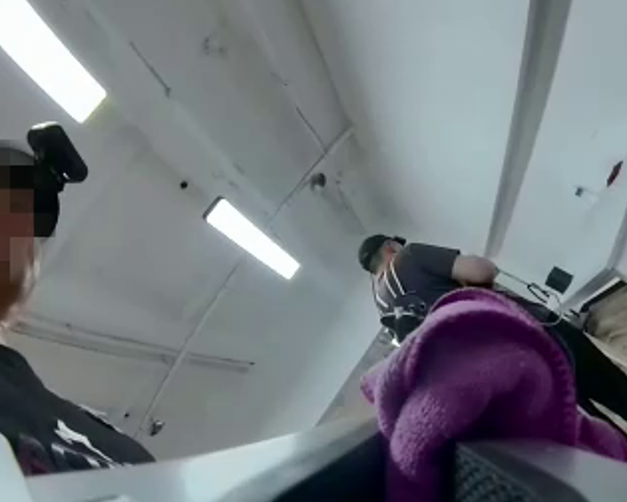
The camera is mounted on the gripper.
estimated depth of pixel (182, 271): 285 cm.
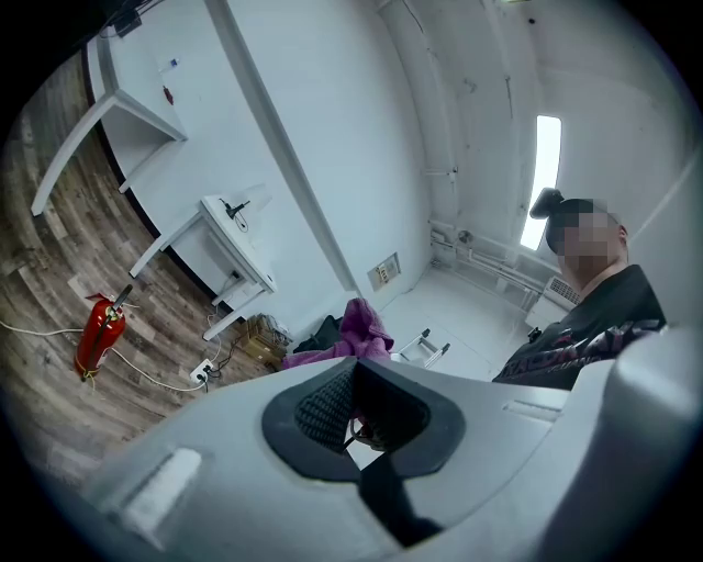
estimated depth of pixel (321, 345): 163 cm.
